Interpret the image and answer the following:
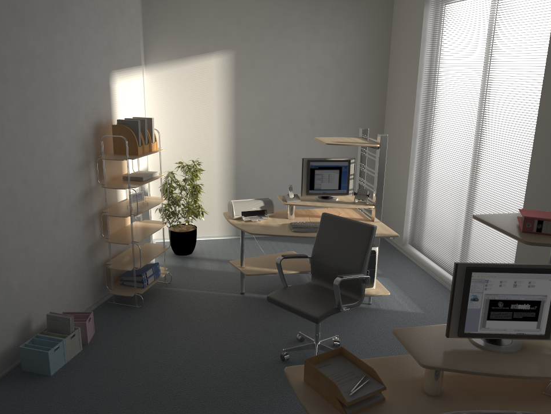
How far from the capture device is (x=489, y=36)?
4.72 meters

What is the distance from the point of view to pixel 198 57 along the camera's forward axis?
598 centimetres

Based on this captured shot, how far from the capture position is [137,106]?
5.12 meters

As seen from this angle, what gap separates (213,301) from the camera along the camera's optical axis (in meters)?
4.82

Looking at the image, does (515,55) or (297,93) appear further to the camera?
(297,93)

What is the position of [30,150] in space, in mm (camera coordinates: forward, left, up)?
(3718, 1791, 415)

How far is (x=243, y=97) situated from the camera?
6201 mm

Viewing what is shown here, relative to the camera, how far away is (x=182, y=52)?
592 cm

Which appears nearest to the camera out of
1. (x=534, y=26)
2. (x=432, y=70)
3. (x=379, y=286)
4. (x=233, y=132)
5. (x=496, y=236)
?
(x=534, y=26)

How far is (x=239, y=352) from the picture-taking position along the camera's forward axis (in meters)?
3.98

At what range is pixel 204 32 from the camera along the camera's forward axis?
5.91 m

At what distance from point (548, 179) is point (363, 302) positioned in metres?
1.94

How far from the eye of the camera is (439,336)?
8.25ft

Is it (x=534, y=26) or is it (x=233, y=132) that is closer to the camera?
(x=534, y=26)

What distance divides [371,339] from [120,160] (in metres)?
2.57

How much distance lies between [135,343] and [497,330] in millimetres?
2780

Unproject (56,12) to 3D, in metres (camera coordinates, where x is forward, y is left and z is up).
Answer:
(3.86, 1.66, 1.47)

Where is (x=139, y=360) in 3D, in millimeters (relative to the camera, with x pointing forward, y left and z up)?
(3836, 1027, -1160)

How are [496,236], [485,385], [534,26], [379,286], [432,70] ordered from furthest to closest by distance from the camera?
[432,70] > [379,286] > [496,236] > [534,26] > [485,385]

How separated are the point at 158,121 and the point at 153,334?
2803 mm

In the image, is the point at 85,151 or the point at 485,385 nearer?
the point at 485,385

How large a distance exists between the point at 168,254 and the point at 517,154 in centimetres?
383

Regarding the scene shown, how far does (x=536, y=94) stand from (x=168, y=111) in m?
3.88
